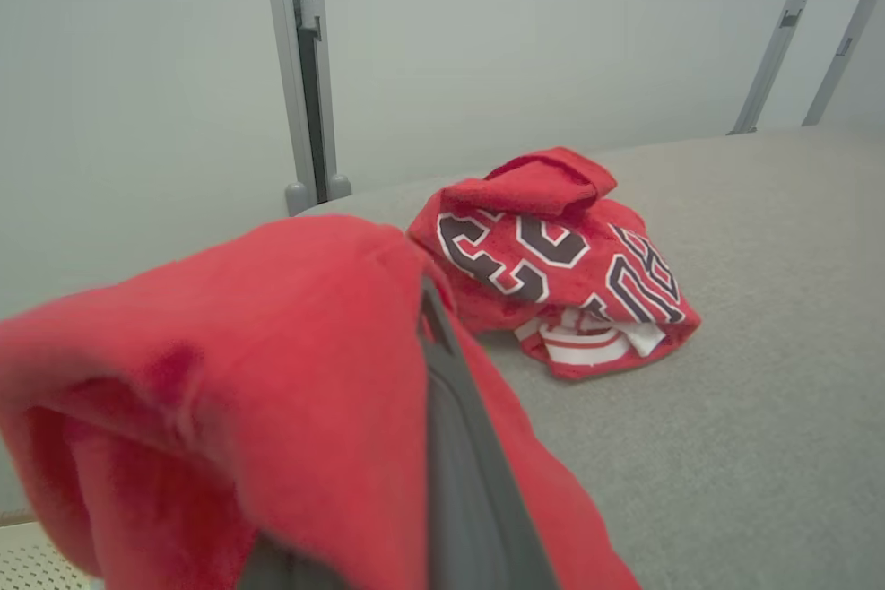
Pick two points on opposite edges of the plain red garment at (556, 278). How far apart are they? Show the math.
Physical size ≈ 14.2 cm
Opposite edges: (492, 171), (613, 372)
Apparent size = √((613 − 492)² + (372 − 171)²) = 235 px
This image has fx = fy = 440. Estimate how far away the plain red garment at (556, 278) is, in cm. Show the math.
Depth = focal length × physical size ÷ apparent size = 440 × 14.2 ÷ 235 = 26.6 cm
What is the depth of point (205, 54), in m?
0.608
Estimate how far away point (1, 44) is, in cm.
51.3
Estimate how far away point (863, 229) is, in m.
0.395
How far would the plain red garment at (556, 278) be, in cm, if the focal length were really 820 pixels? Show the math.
Depth = focal length × physical size ÷ apparent size = 820 × 14.2 ÷ 235 = 49.5 cm
